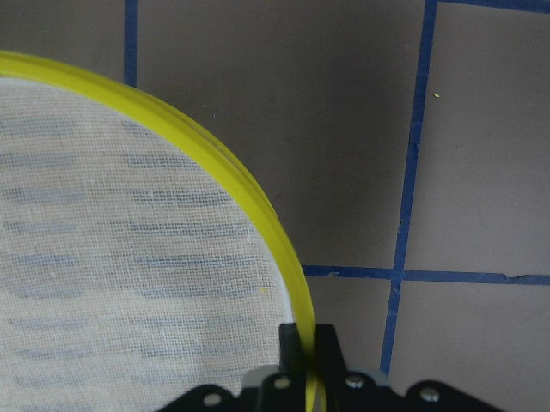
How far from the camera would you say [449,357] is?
15.20 inches

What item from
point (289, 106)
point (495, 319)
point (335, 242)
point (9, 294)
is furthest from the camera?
point (495, 319)

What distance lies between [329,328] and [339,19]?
26.0cm

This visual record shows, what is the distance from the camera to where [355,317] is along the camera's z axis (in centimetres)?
37.1

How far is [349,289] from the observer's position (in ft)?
1.20

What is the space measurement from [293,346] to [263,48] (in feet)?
0.83

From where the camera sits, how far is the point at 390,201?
35.2 cm

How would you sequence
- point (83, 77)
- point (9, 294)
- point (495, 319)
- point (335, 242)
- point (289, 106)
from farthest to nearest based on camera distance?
point (495, 319), point (335, 242), point (289, 106), point (9, 294), point (83, 77)

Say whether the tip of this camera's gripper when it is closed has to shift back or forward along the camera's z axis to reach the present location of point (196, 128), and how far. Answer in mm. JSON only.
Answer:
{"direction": "back", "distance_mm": 29}

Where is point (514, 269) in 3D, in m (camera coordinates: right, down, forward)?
(0.222, 0.060, 0.373)

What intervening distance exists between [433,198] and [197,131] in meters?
0.28

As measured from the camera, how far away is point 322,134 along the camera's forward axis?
13.25 inches

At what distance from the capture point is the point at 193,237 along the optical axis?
6.41 inches

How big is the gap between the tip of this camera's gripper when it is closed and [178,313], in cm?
5.6

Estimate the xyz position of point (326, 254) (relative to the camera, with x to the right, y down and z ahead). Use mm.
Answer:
(45, 43, 357)

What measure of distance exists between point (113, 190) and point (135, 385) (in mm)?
86

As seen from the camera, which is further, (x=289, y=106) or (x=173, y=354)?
(x=289, y=106)

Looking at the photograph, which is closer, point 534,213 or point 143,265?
point 143,265

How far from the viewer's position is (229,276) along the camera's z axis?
16.6cm

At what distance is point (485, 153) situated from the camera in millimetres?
349

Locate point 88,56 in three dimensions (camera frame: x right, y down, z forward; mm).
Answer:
(-147, -118, 312)

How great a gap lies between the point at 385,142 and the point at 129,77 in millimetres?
217

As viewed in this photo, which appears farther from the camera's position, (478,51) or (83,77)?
(478,51)

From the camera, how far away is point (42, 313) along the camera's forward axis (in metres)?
0.16

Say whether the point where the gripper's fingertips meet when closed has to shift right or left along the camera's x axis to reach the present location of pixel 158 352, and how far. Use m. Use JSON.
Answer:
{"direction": "left", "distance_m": 0.063}

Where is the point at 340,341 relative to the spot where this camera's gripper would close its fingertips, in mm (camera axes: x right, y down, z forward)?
(48, 69, 215)

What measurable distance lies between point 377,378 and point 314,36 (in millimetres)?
276
